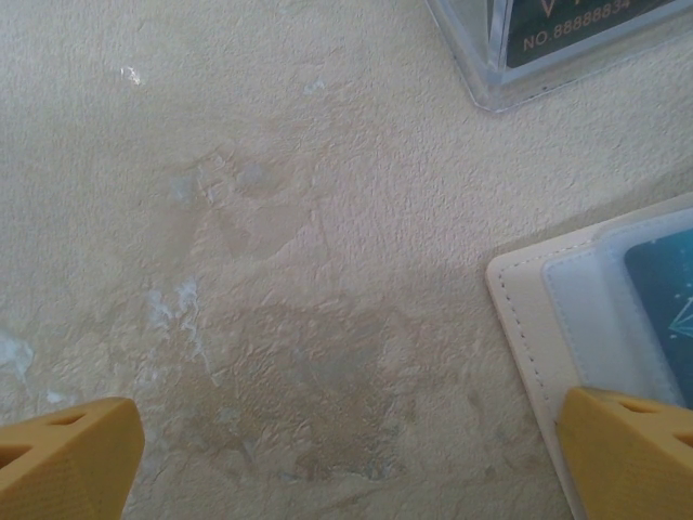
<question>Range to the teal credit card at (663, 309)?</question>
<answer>9.5 centimetres.</answer>
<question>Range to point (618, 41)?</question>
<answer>10.2 centimetres.</answer>
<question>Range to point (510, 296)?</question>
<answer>10.1 centimetres.</answer>
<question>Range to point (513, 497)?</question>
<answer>9.6 centimetres.</answer>
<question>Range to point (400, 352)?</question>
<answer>10.2 centimetres.</answer>
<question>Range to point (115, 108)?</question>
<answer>11.7 centimetres.</answer>
